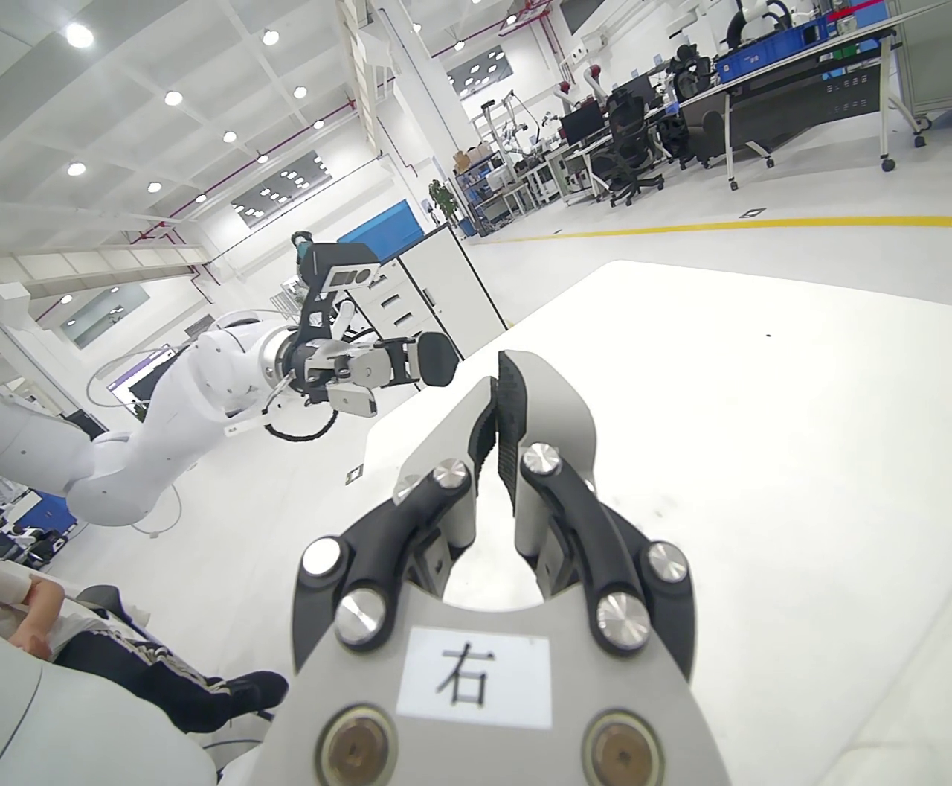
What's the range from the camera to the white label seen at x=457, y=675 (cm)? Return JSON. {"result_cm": 4.8}
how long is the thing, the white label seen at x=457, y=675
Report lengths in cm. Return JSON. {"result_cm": 2.1}
